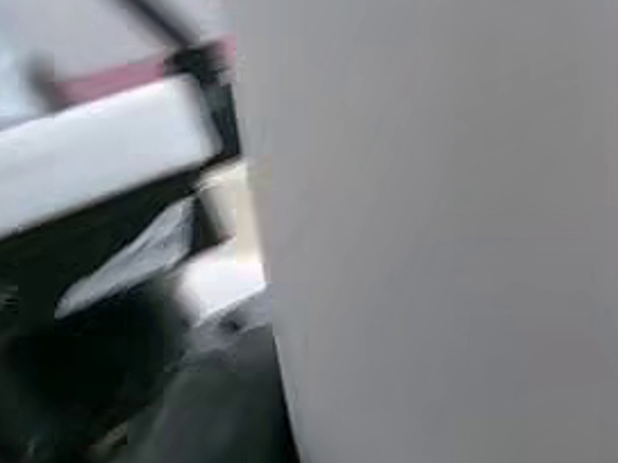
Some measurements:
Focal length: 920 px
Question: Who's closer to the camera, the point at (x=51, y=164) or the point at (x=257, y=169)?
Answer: The point at (x=257, y=169).

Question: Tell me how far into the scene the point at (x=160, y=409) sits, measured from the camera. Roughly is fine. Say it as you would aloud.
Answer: Eight centimetres.

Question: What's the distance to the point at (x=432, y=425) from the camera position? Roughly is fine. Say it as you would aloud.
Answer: Seven centimetres.

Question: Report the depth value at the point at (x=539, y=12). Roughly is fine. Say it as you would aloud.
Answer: Six centimetres.

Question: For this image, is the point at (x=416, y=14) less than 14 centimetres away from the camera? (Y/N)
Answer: Y.

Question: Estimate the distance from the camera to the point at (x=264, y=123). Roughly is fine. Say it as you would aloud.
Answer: Seven centimetres.

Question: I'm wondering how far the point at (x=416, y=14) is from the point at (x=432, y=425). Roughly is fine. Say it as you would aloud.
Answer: Three centimetres.

